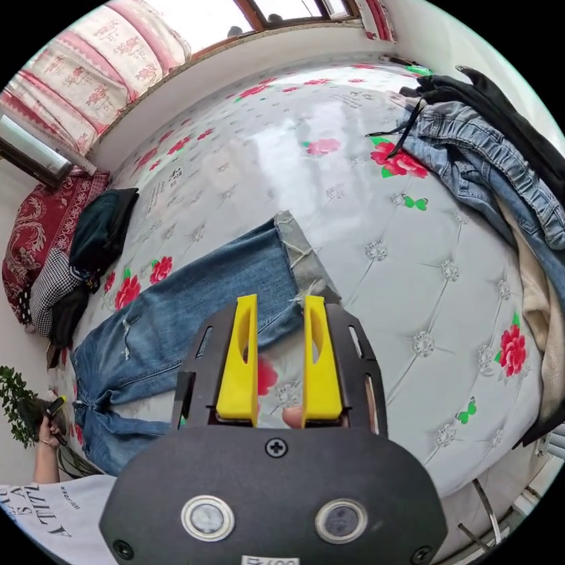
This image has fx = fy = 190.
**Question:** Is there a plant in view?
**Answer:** Yes, there is a leafy green plant at the left edge.

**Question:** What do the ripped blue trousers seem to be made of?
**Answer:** Denim fabric

**Question:** Guess how far the jeans at pixel (201, 295) is from the lens. A rough figure will do. Tell me briefly.
**Answer:** I'd say 444 millimeters.

**Question:** Check whether the distance from the camera to the spot at (385, 251) exceeds 600 millimeters.
**Answer:** No.

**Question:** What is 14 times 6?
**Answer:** 14 times 6 is 84.

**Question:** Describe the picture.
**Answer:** A black gripper with yellow fingers is over a pair of blue jeans on a pale, flower-patterned surface, with piles of clothes on both sides and a curtained window behind.

